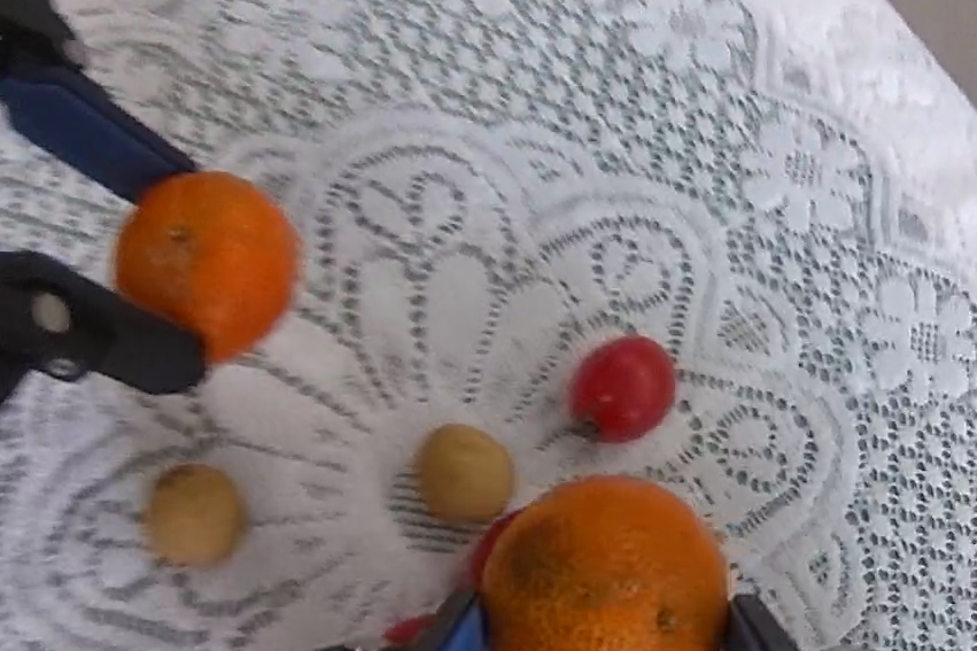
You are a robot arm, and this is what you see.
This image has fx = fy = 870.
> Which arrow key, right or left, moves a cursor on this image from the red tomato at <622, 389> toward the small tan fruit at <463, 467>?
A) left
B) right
A) left
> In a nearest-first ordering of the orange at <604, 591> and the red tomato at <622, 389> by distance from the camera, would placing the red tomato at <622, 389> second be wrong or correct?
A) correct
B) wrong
A) correct
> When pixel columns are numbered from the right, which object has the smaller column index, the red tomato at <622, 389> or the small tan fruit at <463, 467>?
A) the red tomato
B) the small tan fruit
A) the red tomato
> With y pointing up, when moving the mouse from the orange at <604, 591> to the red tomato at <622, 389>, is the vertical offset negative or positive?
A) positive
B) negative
A) positive
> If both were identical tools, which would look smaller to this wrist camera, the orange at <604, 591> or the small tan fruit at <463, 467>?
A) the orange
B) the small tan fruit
B) the small tan fruit
